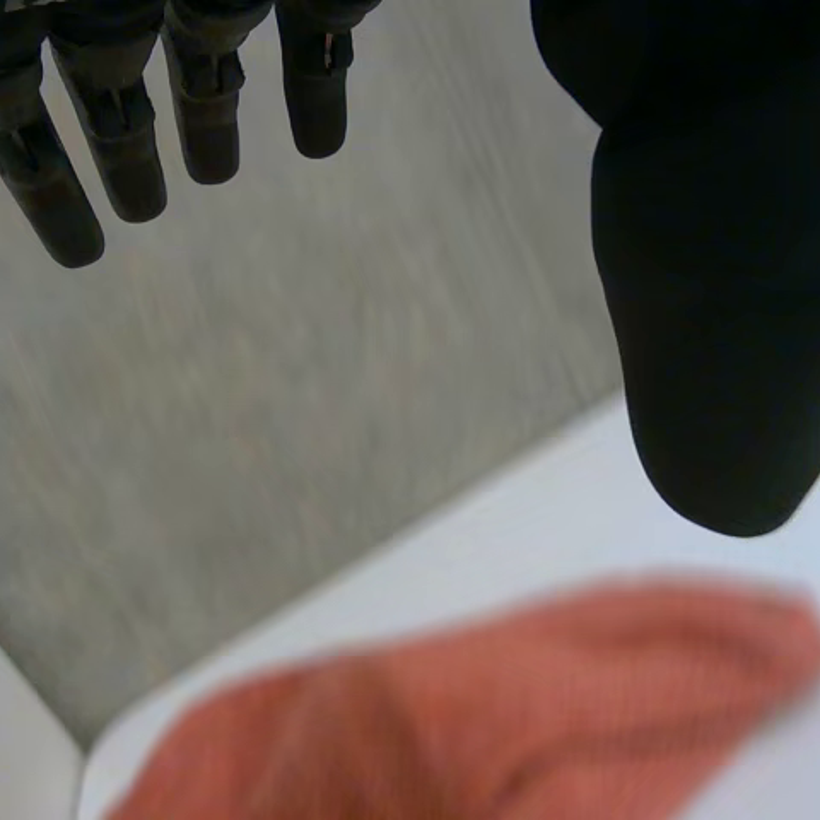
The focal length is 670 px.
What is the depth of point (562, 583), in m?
0.444
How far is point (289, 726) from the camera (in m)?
0.377
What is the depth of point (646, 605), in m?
0.324
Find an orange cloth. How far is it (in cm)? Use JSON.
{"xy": [509, 720], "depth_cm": 29.2}
